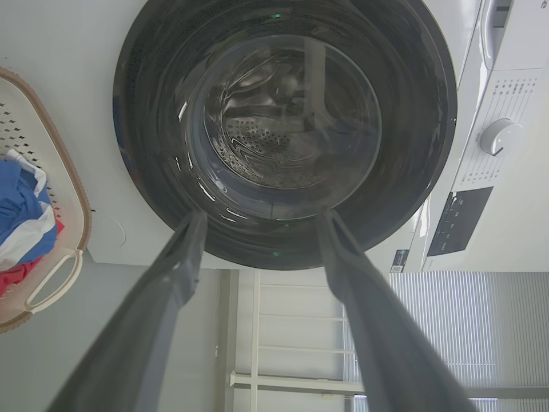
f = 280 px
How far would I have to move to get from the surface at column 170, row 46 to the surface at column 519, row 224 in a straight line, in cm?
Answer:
~70.2 cm
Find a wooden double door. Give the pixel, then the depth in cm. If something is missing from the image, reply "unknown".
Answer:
unknown
